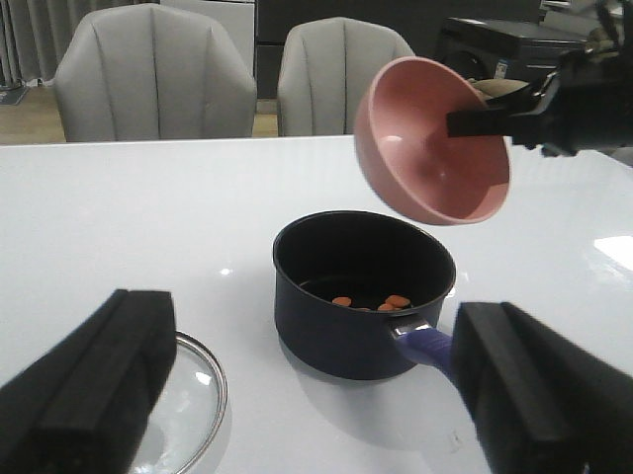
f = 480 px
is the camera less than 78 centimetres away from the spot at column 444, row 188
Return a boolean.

true

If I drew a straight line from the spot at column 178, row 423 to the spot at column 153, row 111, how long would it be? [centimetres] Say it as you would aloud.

one hundred eight centimetres

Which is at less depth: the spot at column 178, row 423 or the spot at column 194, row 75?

the spot at column 178, row 423

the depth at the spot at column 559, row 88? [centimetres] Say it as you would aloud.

thirty-three centimetres

